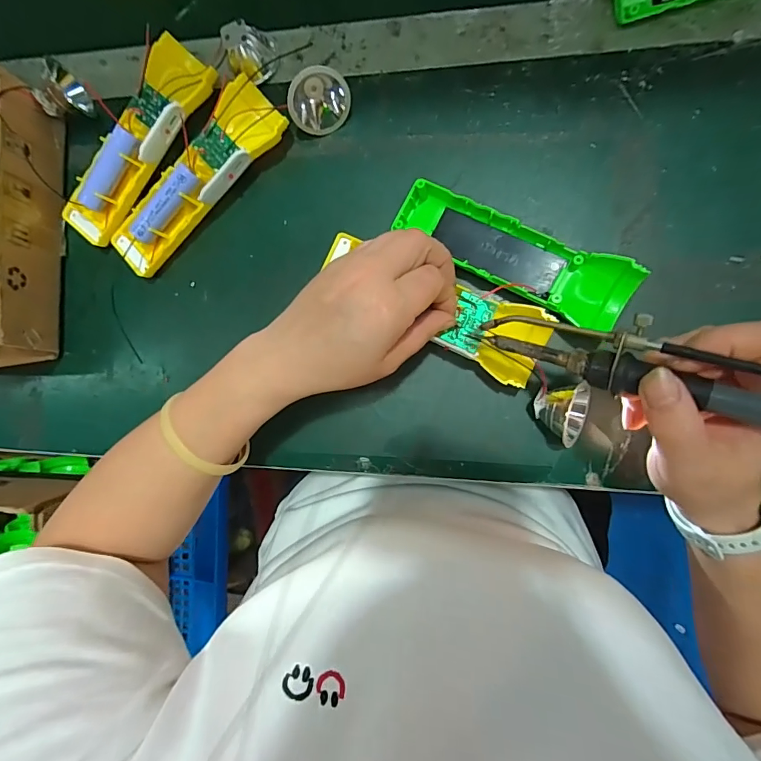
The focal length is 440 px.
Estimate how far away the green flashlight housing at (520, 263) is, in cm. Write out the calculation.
Edges: (397, 212), (628, 301)
Actual span ≈ 16.8 cm
Span in pixels = sqrt((628 - 397)^2 + (301 - 212)^2) = 248 px
Depth = focal length * actual span / span in pixels = 440 * 16.8 / 248 = 29.8 cm
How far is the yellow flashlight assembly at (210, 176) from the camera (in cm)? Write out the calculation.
Edges: (265, 96), (119, 254)
Actual span ≈ 16.3 cm
Span in pixels = sqrt((265 - 119)^2 + (254 - 96)^2) = 215 px
Depth = focal length * actual span / span in pixels = 440 * 16.3 / 215 = 33.4 cm
